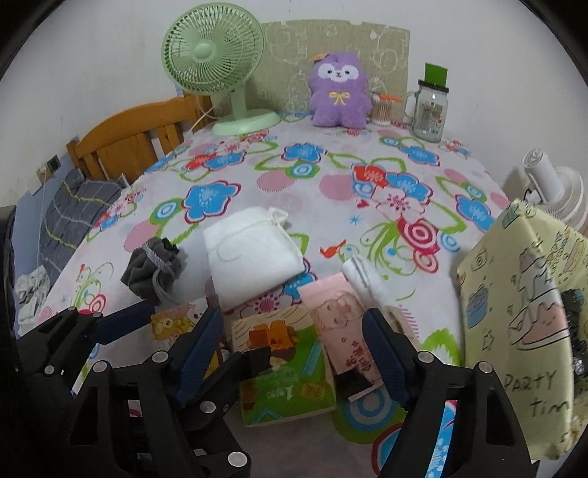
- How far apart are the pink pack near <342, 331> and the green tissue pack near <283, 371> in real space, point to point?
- Somewhere around 5.0 cm.
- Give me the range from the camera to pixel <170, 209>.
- The depth is 27.2 cm.
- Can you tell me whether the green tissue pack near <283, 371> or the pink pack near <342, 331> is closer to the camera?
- That would be the green tissue pack.
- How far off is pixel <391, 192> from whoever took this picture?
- Pixel <391, 192> sits about 26.2 cm away.
